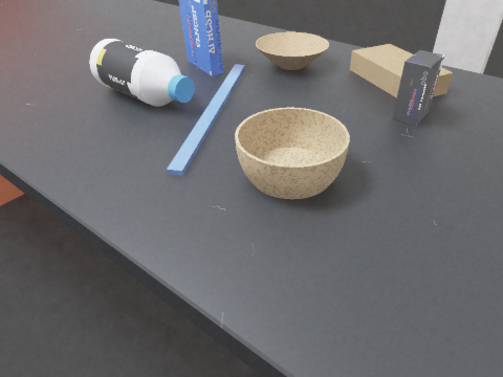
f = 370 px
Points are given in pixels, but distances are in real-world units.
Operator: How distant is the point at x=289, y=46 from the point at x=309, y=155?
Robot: 29.6 centimetres.
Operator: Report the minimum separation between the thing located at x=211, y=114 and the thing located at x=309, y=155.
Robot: 5.5 centimetres.
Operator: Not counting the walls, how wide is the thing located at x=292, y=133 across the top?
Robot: 9.8 centimetres.
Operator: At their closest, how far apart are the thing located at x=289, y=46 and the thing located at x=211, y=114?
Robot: 3.1 centimetres.
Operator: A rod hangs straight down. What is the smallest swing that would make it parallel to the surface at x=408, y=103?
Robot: 0°.
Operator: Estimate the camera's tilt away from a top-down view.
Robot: 51°.
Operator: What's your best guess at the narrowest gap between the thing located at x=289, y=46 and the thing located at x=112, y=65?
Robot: 12.9 centimetres.
